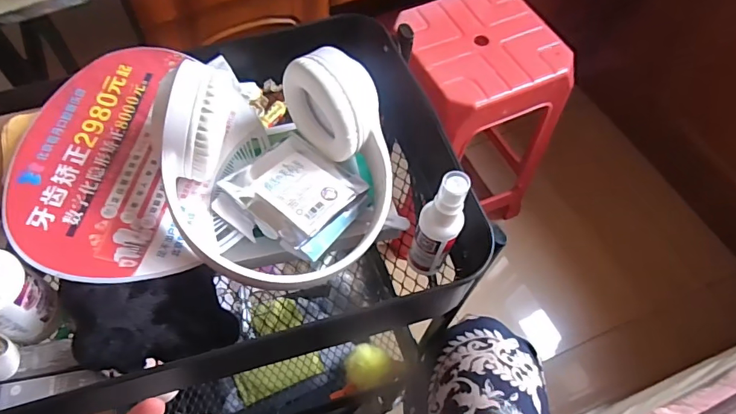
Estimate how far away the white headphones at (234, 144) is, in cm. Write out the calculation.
Edges: (301, 56), (299, 290)
True size ≈ 18.2 cm
Apparent size = √((301 − 299)² + (290 − 56)²) = 234 px
Focal length ≈ 460 px
Distance = focal length × true size / apparent size = 460 × 18.2 / 234 = 35.8 cm
